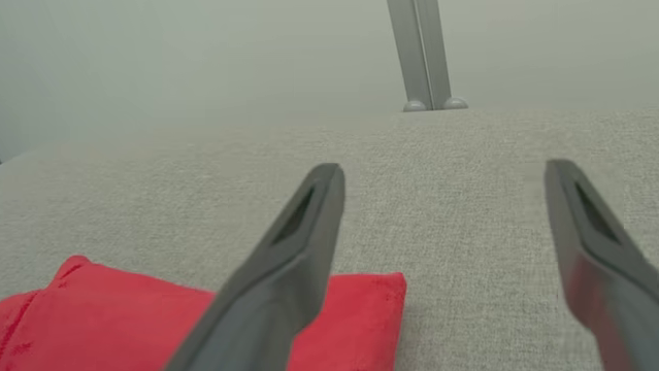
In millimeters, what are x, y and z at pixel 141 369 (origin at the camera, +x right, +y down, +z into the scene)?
(-77, 76, 238)

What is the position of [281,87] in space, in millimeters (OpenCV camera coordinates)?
(-82, -169, 882)

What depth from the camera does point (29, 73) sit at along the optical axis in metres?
1.086

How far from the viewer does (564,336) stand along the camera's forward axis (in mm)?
222

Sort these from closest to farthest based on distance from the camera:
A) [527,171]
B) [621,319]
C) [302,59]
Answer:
[621,319], [527,171], [302,59]

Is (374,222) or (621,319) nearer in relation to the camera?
(621,319)

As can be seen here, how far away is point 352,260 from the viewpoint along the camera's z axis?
30.4 cm

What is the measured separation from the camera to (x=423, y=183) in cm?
35.0

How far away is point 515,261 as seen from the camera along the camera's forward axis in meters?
0.266

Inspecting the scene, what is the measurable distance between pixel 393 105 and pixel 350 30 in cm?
13.8

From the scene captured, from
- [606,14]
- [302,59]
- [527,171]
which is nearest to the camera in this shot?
[527,171]

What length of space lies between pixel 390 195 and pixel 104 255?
20.0 centimetres

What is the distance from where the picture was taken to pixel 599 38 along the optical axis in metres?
0.627

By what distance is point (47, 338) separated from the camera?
269mm

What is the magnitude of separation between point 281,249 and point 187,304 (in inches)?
7.82

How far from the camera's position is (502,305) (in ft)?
0.806

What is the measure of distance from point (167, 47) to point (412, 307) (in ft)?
2.615

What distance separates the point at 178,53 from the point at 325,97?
0.274 meters

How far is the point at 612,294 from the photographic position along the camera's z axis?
71mm

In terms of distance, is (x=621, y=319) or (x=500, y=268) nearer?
(x=621, y=319)

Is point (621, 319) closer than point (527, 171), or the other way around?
point (621, 319)

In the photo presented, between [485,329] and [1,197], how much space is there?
0.489 m

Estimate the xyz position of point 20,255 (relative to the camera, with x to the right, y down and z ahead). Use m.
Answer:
(-0.223, 0.049, 0.419)
